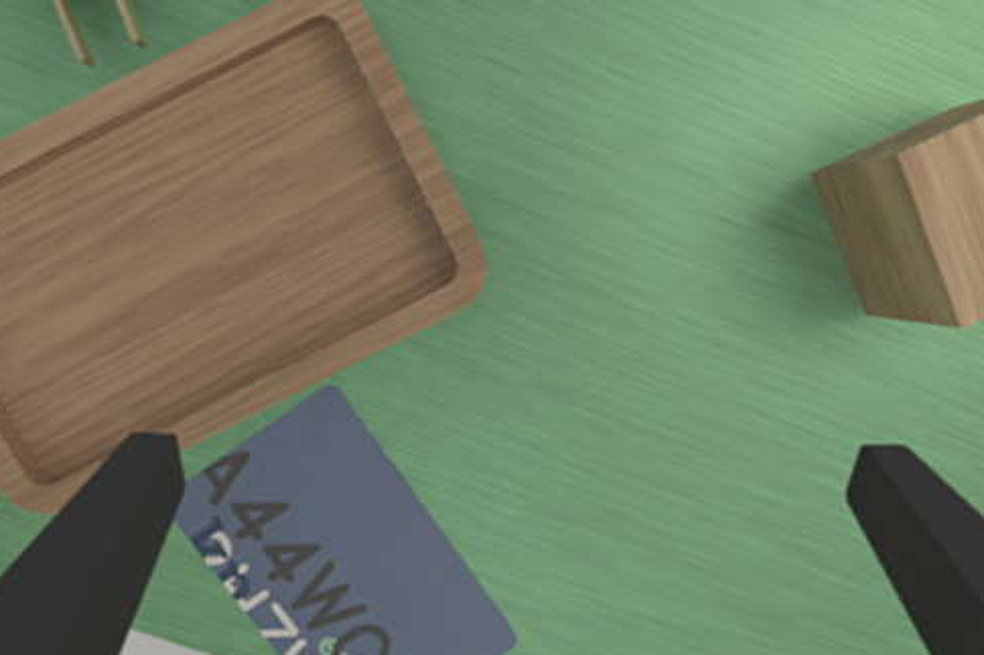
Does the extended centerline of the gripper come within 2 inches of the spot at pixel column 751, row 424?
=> No
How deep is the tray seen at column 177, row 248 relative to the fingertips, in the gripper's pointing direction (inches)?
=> In the pointing direction, the distance still to close between the jaws and the tray seen at column 177, row 248 is 3.9 inches.
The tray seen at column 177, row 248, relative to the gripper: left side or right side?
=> To center on the tray seen at column 177, row 248, the arm must translate left.
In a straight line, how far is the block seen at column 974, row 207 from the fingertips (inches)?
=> The gap between the jaw tips and the block seen at column 974, row 207 is about 4.9 inches.
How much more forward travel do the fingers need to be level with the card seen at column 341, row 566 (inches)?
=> To be level with the card seen at column 341, row 566, the gripper must still advance 2.7 inches.
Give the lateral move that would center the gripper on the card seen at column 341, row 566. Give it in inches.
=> The left/right displacement of the card seen at column 341, row 566 relative to the tool tip is 1.6 inches left.
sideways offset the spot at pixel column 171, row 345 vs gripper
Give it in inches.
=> The arm's lateral step to align the jaws with the spot at pixel column 171, row 345 is 3.1 inches left.
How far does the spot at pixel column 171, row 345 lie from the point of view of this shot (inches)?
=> Along the camera's viewing axis, the spot at pixel column 171, row 345 is 8.2 inches out.
